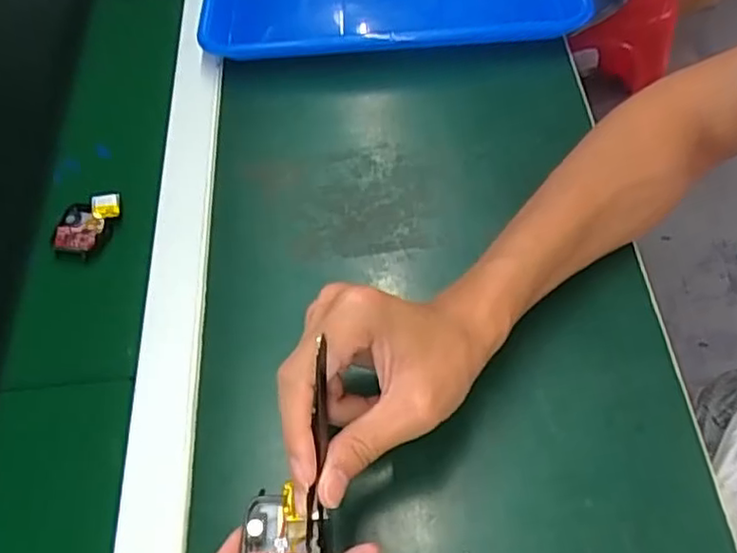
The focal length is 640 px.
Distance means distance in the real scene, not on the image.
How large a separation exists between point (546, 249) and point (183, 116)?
32.8cm

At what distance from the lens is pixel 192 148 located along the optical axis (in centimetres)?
51.1

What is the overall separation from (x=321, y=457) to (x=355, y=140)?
282 millimetres

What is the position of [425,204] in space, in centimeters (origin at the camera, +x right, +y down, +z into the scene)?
(4.2, -5.3, 47.0)

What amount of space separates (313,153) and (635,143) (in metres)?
0.233

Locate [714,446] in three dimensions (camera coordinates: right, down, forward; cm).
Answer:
(28.3, 13.9, 52.3)

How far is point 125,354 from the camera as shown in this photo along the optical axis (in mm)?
433

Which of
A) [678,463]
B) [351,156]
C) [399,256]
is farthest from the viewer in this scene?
[351,156]

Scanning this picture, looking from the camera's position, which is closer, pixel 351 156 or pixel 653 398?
pixel 653 398

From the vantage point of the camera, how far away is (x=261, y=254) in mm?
454

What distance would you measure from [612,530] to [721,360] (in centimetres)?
94.0

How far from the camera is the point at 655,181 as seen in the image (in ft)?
1.324

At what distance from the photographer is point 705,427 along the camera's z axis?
538mm

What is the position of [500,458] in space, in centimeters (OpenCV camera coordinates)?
(7.7, 10.6, 37.4)

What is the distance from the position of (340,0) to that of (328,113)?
0.447 feet

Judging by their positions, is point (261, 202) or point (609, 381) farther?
point (261, 202)

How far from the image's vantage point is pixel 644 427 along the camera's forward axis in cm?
37.5

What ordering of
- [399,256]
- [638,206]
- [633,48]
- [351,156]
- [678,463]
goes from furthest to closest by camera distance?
1. [633,48]
2. [351,156]
3. [399,256]
4. [638,206]
5. [678,463]

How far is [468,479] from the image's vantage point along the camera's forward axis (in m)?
0.369

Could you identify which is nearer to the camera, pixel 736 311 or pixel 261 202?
pixel 261 202

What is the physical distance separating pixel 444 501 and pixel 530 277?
5.38 inches

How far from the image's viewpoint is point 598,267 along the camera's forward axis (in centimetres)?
41.7

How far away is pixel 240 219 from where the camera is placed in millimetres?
472
